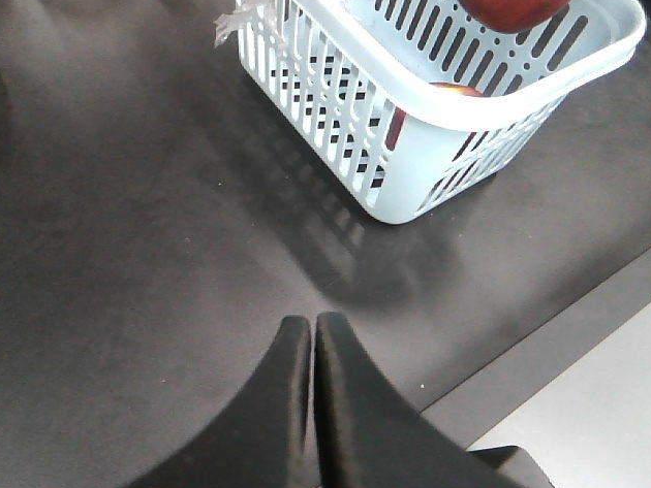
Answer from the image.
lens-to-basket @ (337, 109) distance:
35.0 centimetres
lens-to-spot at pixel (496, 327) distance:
36.4 centimetres
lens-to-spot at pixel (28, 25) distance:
46.0 centimetres
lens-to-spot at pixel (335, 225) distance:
39.0 centimetres
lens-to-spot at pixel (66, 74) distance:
43.4 centimetres
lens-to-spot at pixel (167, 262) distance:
35.4 centimetres
